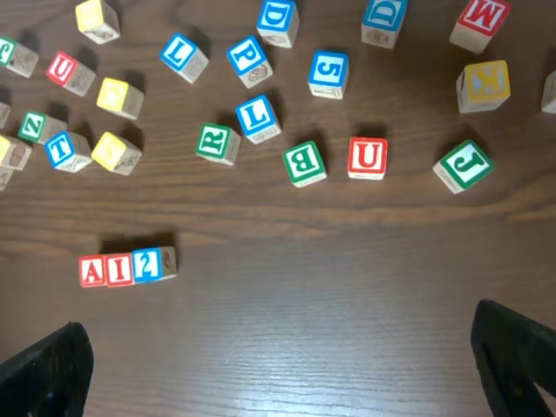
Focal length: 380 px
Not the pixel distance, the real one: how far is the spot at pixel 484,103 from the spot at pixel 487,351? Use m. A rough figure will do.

0.27 m

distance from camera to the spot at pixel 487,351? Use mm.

90 mm

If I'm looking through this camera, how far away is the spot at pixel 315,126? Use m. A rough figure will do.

0.36 m

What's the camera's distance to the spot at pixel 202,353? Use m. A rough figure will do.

0.36 m

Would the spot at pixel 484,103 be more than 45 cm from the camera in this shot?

no

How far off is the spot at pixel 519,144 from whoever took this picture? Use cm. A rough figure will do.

32 cm

